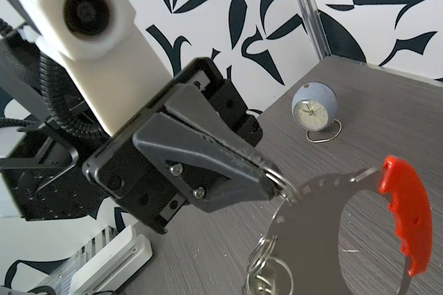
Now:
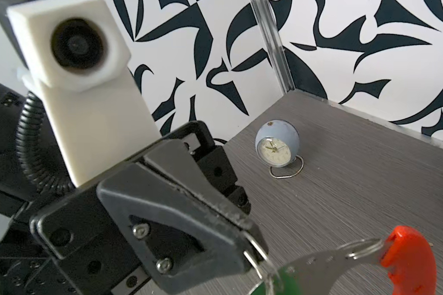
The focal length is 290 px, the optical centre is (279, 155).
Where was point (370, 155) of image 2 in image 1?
[413, 114]
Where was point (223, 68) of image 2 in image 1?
[258, 36]
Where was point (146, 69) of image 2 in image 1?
[184, 41]
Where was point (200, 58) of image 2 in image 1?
[235, 27]
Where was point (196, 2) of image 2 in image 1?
out of view
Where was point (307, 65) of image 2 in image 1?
[344, 27]
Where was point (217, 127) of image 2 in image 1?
[253, 97]
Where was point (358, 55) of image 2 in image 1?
[400, 8]
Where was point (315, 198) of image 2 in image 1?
[354, 159]
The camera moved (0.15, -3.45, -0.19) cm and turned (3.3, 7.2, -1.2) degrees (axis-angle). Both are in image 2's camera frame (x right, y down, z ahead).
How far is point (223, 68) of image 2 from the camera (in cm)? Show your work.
Same point in image 1: (258, 36)
Lens distortion: small, but non-square pixels can throw off triangulation
Depth by eye ≈ 75.8 cm
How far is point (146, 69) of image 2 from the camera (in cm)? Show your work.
Same point in image 1: (184, 41)
Lens distortion: small, but non-square pixels can throw off triangulation
Depth by eye ≈ 64.8 cm
